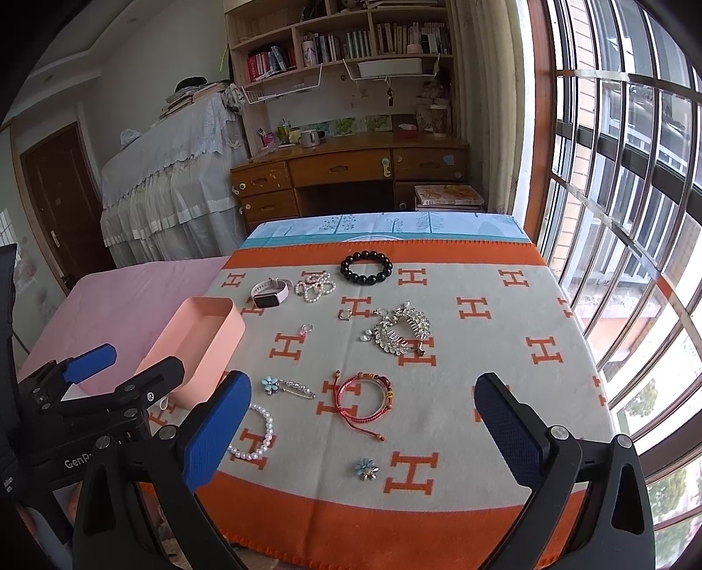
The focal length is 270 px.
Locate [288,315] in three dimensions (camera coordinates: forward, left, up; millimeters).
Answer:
(429, 102, -50)

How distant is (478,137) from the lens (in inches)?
40.25

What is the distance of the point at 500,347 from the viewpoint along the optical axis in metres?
0.313

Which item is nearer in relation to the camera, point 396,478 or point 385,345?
point 396,478

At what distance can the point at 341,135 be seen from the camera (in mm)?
1630

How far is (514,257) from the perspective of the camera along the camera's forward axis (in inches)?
17.76

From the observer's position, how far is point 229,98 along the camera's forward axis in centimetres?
132.7

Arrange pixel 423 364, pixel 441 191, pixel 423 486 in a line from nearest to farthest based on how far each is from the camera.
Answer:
pixel 423 486 < pixel 423 364 < pixel 441 191

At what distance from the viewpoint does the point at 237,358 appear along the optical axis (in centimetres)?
37.7

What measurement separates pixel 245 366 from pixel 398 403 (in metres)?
0.227

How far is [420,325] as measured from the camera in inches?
14.53

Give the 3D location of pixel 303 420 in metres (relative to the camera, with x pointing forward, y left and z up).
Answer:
(0.288, 0.058, -0.162)

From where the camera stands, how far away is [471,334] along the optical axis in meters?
0.341

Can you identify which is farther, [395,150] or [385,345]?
[395,150]

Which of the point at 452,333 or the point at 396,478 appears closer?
the point at 396,478

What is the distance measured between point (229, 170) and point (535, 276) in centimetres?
177.1

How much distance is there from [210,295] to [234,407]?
48.9 centimetres

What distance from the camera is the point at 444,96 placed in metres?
1.229

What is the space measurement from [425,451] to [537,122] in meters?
0.881

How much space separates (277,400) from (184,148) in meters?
1.873

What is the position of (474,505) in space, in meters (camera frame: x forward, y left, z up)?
(0.176, -0.122, -0.219)

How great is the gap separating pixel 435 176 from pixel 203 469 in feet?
4.421

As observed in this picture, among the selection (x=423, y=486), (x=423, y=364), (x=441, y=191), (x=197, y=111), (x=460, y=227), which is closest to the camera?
(x=423, y=486)
